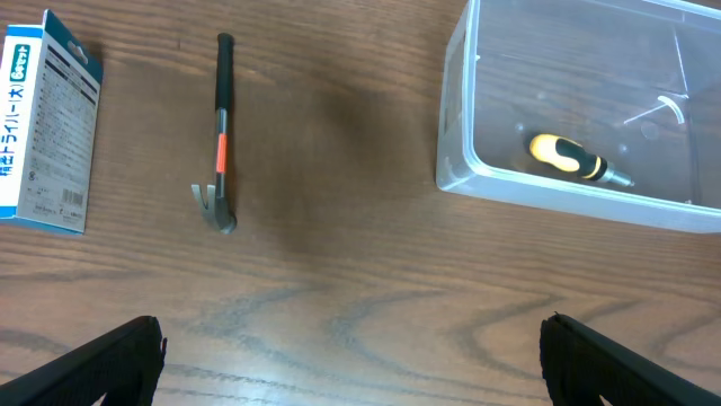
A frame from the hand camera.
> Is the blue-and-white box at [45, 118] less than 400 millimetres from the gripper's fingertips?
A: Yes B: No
A
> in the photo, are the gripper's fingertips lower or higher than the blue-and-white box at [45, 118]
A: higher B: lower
B
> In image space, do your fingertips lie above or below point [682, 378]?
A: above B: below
A
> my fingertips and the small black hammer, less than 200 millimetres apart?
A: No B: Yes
A
